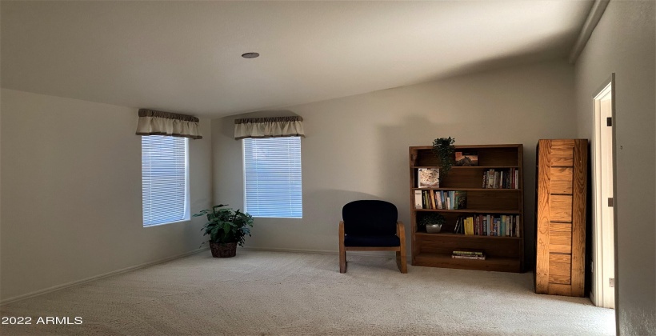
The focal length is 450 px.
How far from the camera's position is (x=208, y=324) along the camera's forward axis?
11.7 ft

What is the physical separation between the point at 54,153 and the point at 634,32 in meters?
5.00

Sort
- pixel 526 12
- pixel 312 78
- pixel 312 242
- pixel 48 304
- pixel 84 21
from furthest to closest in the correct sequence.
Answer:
pixel 312 242, pixel 312 78, pixel 48 304, pixel 526 12, pixel 84 21

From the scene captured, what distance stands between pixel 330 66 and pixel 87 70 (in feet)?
7.35

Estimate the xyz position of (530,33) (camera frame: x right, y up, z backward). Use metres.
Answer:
(1.84, 1.23, -4.11)

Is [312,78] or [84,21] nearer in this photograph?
[84,21]

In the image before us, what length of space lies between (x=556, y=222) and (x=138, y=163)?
15.7ft

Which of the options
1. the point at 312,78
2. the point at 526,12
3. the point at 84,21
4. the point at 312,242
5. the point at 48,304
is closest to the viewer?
the point at 84,21

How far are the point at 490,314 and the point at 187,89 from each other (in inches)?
148

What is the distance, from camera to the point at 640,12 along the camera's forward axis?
2367mm

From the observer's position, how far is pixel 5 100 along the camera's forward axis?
414cm

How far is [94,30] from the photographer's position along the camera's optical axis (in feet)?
10.1

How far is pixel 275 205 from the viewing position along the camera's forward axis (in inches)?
265

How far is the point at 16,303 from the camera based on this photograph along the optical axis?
13.7ft

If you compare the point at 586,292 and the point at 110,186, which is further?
the point at 110,186

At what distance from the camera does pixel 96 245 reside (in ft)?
16.6

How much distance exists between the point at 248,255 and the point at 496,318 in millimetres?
3695

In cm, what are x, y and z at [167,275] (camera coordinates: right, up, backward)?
(-185, -124, -520)

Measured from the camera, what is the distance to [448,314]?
3732mm

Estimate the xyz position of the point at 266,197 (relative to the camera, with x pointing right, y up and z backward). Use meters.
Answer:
(-0.92, -0.44, -6.79)

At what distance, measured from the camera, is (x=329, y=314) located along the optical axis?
3.75 meters

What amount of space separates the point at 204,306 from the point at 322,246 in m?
2.63
